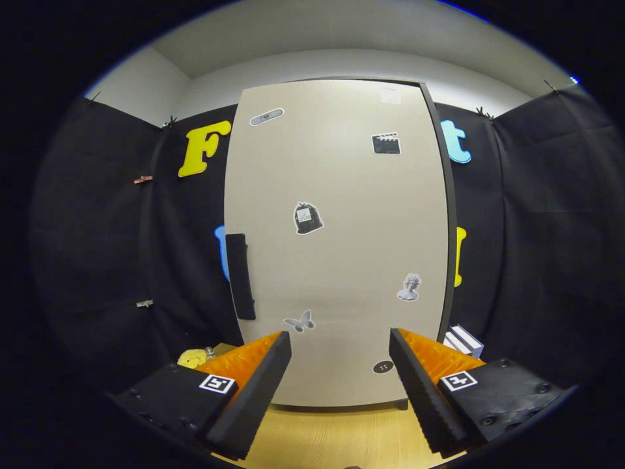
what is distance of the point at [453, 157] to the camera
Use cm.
70.7 centimeters

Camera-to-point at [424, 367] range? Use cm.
7.8 centimeters

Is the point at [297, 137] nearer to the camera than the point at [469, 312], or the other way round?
the point at [297, 137]

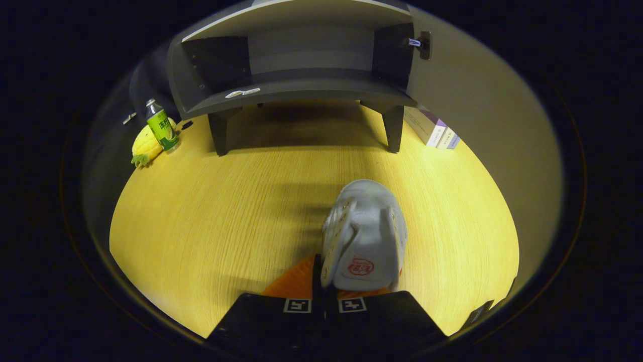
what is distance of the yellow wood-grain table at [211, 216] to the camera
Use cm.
19.5 centimeters

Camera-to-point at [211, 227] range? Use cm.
18.3 centimeters

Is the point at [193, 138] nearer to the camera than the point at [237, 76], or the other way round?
the point at [237, 76]

